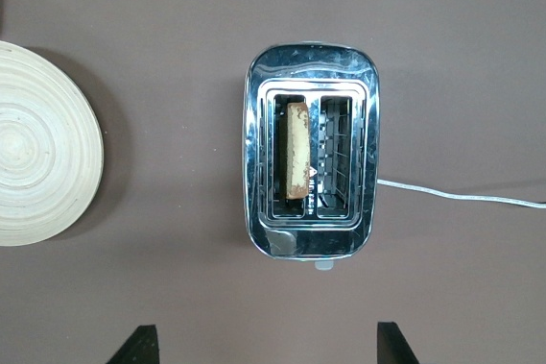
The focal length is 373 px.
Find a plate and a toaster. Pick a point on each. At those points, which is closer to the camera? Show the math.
Plate: pixel (37, 144), depth ≈ 57.1 cm
Toaster: pixel (309, 150), depth ≈ 38.8 cm
Comparison: 38.8 < 57.1
Closer: toaster
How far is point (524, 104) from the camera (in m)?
0.598
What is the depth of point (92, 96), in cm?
57.6
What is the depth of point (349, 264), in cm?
63.4
